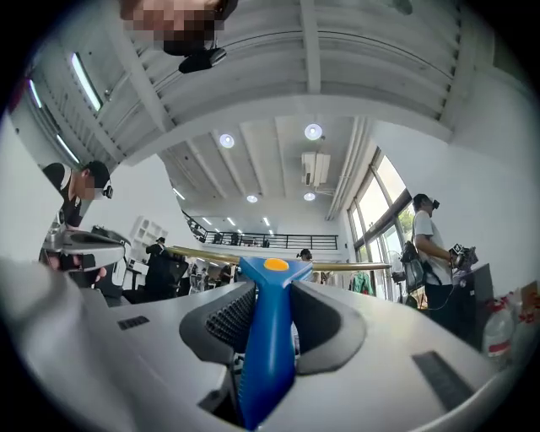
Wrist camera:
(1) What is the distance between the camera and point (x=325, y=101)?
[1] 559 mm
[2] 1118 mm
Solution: 2
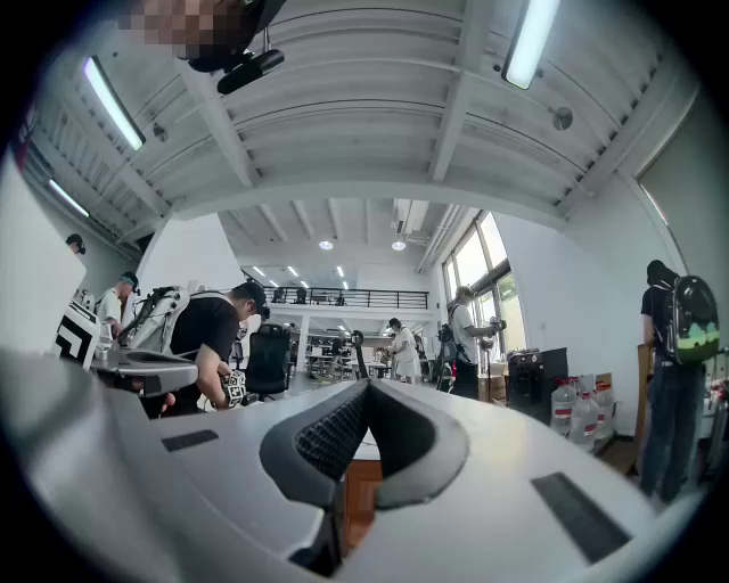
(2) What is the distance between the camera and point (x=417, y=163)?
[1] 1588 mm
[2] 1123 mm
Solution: 1
